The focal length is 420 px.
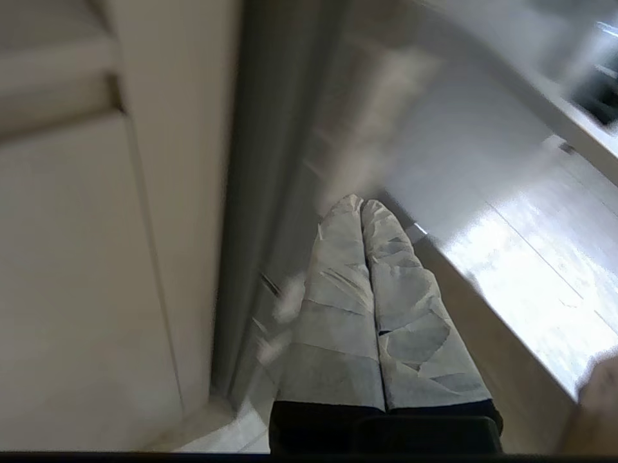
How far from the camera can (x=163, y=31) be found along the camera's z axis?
0.879 feet

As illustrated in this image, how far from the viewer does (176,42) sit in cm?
27.6

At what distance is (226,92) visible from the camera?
332mm

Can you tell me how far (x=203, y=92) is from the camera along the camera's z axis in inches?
12.37
